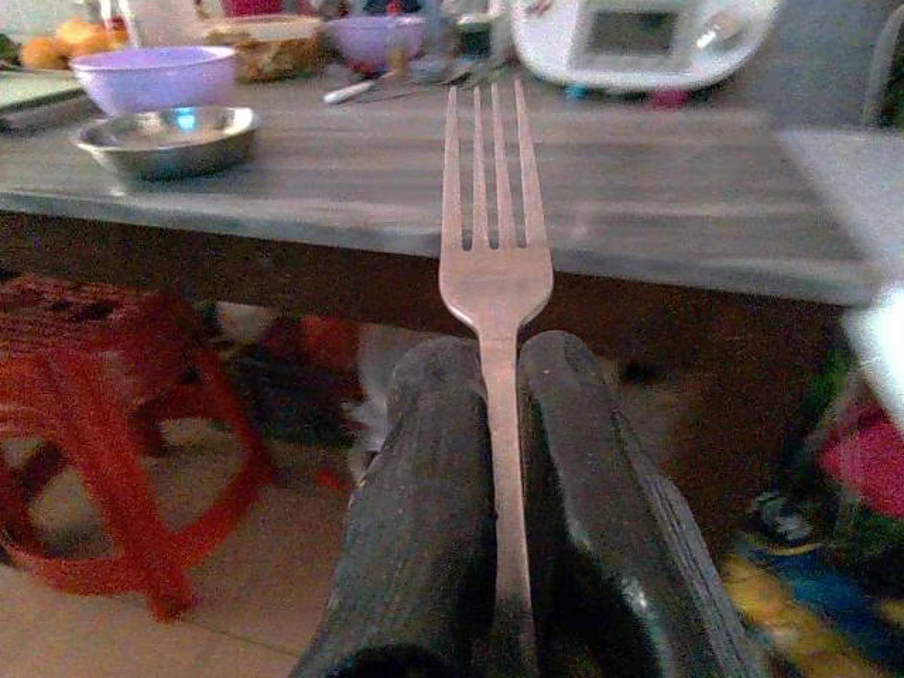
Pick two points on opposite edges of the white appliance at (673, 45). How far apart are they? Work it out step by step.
Real size ≈ 25.1 cm
Endpoints: (516, 45), (759, 45)
Apparent size = 759 - 516 = 243 px
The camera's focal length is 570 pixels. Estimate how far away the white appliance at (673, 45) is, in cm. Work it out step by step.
Depth = focal length · real size / apparent size = 570 · 25.1 / 243 = 58.9 cm
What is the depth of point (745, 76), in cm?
65.9
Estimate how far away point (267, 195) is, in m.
0.38
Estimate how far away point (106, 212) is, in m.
0.39
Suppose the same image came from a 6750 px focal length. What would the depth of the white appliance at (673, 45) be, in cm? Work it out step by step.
Depth = focal length · real size / apparent size = 6750 · 25.1 / 243 = 697.2 cm
